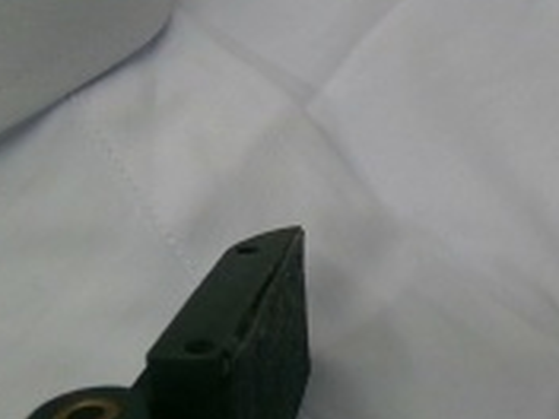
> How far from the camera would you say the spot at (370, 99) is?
about 5.5 inches
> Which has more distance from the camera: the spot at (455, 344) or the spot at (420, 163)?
the spot at (420, 163)
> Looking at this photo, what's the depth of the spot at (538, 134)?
about 5.0 inches
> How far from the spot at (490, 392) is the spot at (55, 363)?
about 2.4 inches
